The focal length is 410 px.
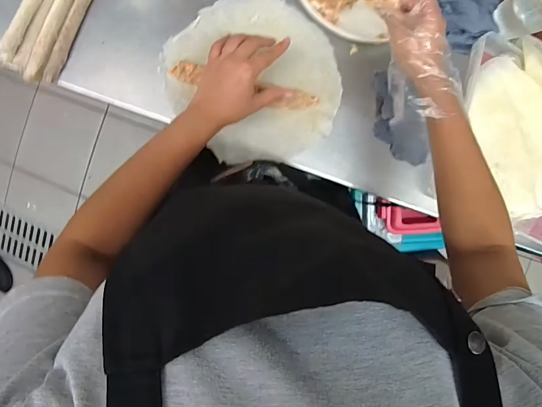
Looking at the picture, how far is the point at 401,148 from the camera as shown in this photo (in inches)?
23.11

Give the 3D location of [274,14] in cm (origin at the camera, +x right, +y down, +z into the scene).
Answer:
(0.4, -27.5, 54.9)

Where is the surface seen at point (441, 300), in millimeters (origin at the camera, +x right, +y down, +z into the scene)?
(111, 66, 244)

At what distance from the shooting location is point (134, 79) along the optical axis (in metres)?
0.54

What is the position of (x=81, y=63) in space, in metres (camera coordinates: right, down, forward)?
(-0.287, -0.203, 0.535)

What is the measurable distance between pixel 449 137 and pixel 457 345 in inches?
10.56

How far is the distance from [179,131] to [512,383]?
15.51 inches

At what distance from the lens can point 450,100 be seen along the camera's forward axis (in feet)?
1.35

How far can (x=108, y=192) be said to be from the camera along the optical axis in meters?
0.38

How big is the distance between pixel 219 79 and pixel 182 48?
0.432ft

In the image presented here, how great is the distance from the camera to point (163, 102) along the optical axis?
1.777 feet

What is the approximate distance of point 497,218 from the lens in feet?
1.25

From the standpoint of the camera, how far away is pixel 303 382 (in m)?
0.19

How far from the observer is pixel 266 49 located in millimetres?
484

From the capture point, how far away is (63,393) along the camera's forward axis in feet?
0.57
